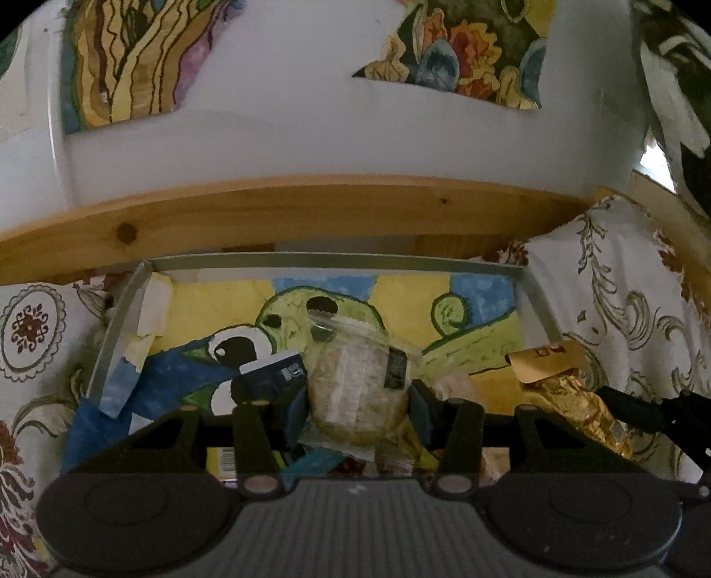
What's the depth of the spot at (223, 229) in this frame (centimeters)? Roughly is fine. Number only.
25

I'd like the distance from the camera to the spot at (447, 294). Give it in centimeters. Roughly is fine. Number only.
28

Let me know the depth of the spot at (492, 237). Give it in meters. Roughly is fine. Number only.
0.33

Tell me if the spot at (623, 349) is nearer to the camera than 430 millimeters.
yes

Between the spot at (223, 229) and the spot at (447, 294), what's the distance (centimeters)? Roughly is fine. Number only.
20

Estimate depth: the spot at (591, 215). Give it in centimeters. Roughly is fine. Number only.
27

